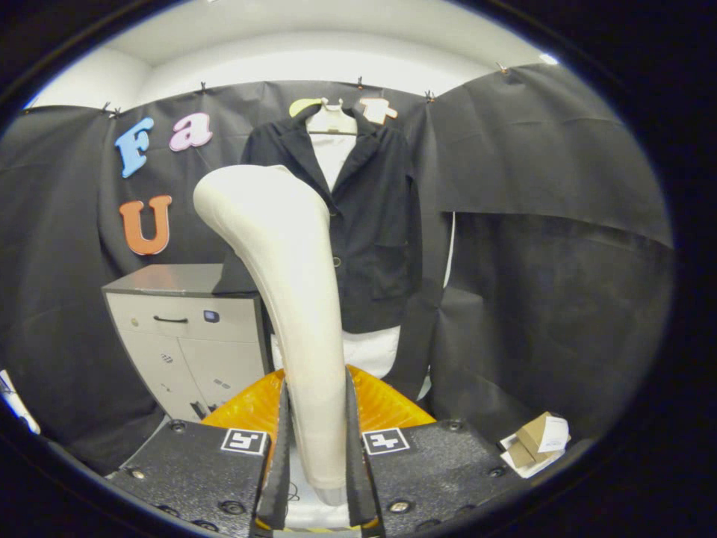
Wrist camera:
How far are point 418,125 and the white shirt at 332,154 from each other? The distance is about 85.6 cm.
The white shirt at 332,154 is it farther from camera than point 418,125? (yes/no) No
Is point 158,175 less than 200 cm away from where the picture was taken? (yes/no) Yes
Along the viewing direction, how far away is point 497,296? It's about 86.5 cm away.
